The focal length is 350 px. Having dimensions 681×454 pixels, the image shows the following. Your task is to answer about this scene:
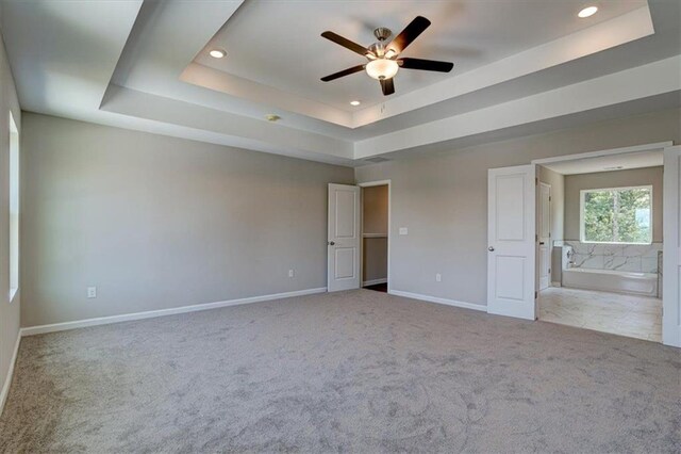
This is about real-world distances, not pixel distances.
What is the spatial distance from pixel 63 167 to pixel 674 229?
663cm

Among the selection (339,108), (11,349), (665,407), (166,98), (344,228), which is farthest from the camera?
(344,228)

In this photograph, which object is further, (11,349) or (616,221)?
(616,221)

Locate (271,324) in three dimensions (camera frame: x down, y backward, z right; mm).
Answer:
(1204, -4383, -849)

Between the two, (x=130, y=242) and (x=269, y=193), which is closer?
(x=130, y=242)

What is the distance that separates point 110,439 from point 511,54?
4373 mm

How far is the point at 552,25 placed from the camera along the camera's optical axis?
295 centimetres

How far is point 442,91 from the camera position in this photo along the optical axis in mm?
4082

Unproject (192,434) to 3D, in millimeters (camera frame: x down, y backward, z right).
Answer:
(1203, -2061, -863)

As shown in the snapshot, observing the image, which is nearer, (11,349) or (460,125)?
(11,349)

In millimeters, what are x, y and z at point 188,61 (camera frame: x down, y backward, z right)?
(-1498, -3209, -1373)

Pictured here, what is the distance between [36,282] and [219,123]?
276 centimetres

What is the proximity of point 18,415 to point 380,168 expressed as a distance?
5732 mm

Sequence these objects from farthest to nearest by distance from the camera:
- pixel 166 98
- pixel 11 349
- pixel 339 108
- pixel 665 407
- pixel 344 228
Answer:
pixel 344 228, pixel 339 108, pixel 166 98, pixel 11 349, pixel 665 407

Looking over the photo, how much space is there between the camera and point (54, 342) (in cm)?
362

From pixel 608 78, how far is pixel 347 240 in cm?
454

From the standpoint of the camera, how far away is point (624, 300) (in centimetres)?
613

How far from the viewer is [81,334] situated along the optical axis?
12.8 ft

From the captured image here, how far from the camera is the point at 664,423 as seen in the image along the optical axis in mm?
2205

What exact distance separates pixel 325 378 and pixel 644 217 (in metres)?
8.06

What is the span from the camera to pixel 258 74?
13.0 feet

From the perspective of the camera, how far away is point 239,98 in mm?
4148

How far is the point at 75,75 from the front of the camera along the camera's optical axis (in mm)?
3016
